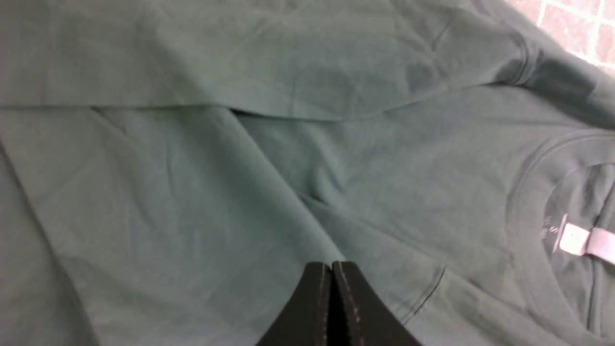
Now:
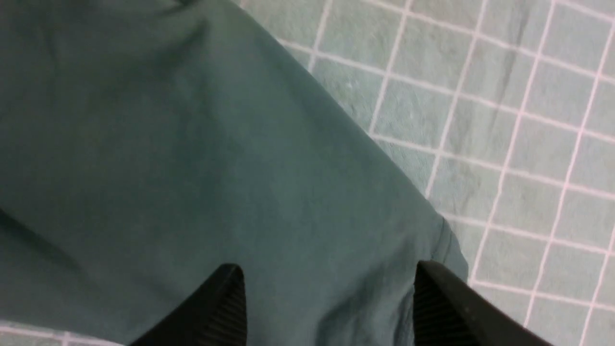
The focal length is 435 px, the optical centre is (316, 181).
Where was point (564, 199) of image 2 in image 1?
out of view
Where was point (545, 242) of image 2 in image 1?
out of view
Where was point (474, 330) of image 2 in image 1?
on the gripper
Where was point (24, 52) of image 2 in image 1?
out of view
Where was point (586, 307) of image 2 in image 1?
out of view
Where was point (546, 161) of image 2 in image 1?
out of view
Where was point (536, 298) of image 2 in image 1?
out of view
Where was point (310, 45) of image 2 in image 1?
out of view
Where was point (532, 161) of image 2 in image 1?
out of view
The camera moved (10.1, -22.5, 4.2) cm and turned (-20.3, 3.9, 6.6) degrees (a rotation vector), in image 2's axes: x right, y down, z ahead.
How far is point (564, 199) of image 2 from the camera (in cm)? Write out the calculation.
Match in image 1: out of view, so can't triangulate
Depth ~ 29.7 cm
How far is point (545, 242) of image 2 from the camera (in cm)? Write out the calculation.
Match in image 1: out of view, so can't triangulate
Depth ~ 29.8 cm
